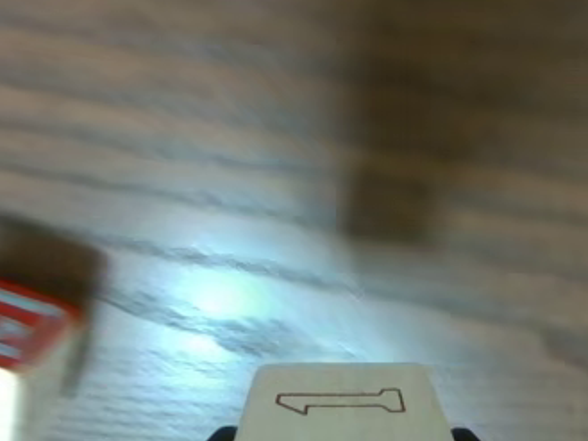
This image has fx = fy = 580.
**Question:** Please report the distance between the lens and the point at (260, 413). Measure in m. Answer in JSON.
**Answer:** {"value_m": 0.082}

**Question:** Please report the distance between the lens and the point at (199, 281). Measure in m. Answer in JSON.
**Answer:** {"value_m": 0.141}

**Question:** Please report the distance between the lens and the point at (497, 129). Measure in m. Answer in JSON.
**Answer:** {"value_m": 0.122}

**Question:** Please report the distance between the lens and the point at (338, 43). Measure in m. Answer in JSON.
**Answer:** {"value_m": 0.122}

**Question:** Please report the distance between the lens and the point at (465, 241). Measure in m. Answer in JSON.
**Answer:** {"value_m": 0.130}

**Question:** Please report the distance between the lens and the point at (2, 381). Measure in m. Answer in JSON.
**Answer:** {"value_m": 0.120}

**Question:** Along the viewing direction, how far away is the point at (390, 252) in m? Answer in JSON.
**Answer:** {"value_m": 0.133}

**Question:** how far is the point at (390, 252) from the point at (199, 281) in real life
Measure in m. Answer in JSON.
**Answer:** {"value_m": 0.046}

